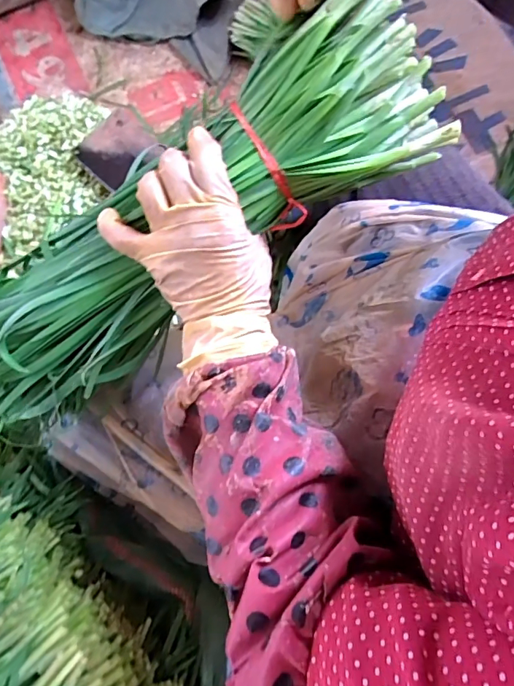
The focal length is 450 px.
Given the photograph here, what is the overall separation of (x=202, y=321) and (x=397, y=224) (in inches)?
10.10

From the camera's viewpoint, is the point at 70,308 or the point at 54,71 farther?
the point at 54,71

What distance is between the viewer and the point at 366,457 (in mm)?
316

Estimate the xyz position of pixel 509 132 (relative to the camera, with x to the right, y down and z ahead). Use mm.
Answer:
(529, -439, 939)

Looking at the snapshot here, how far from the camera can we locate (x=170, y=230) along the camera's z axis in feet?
0.941

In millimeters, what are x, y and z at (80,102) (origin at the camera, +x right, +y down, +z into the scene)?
(-266, -361, 671)

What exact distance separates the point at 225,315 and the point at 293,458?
10.0cm

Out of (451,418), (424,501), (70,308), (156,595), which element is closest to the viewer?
(451,418)

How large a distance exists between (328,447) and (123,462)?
0.724 feet

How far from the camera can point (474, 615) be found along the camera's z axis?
17.5 cm

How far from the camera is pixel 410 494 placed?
23.2 centimetres

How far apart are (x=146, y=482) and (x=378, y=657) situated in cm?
27.5

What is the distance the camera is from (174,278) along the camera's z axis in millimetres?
297

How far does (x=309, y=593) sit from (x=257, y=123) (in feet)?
0.904

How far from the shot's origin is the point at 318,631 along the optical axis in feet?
0.695

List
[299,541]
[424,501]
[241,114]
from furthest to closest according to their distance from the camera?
[241,114] → [299,541] → [424,501]

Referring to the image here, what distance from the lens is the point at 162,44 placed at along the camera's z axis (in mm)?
973

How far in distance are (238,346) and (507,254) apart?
0.522ft

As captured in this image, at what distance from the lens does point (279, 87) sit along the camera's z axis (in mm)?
284

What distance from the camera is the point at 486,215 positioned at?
0.423 m

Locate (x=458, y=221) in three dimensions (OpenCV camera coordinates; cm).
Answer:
(19.2, -11.5, 42.7)

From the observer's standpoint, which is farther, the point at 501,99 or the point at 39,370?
the point at 501,99

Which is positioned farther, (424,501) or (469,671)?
(424,501)
